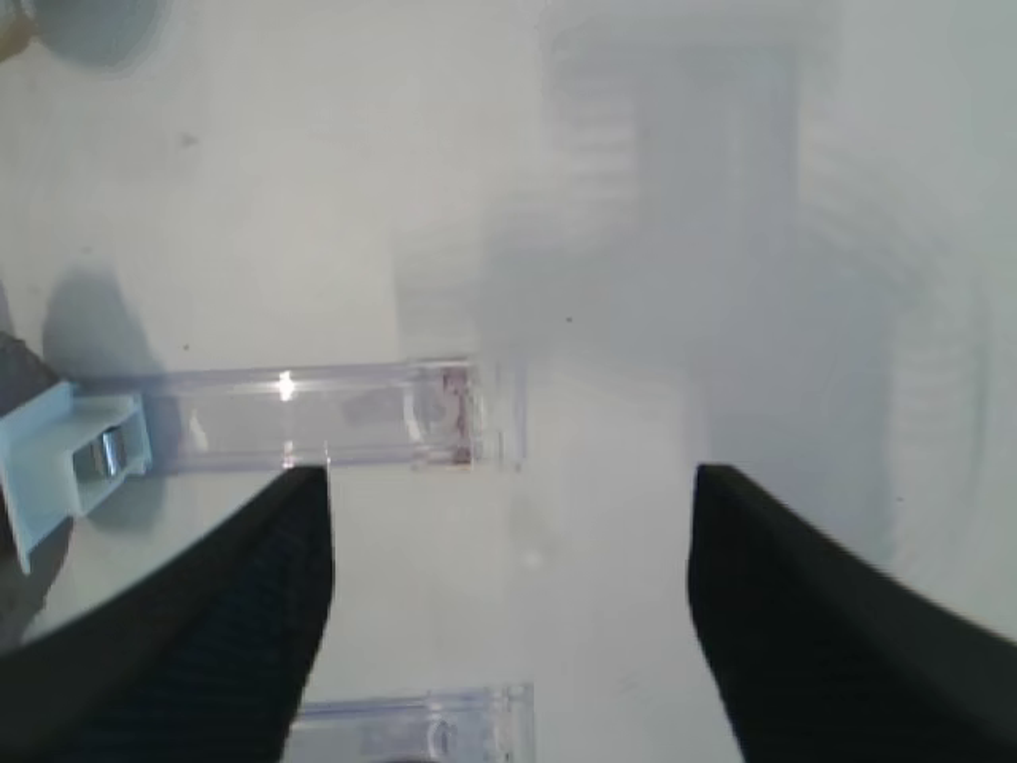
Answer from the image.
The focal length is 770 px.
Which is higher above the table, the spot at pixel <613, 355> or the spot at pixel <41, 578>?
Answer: the spot at pixel <41, 578>
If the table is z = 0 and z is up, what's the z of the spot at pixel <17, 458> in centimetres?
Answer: 4.6 centimetres
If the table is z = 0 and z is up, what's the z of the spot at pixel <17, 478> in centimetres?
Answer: 4.7 centimetres
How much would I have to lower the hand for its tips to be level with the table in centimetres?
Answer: 12.8 centimetres
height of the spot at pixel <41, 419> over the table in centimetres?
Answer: 2.7 centimetres
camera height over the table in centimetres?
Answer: 23.9 centimetres
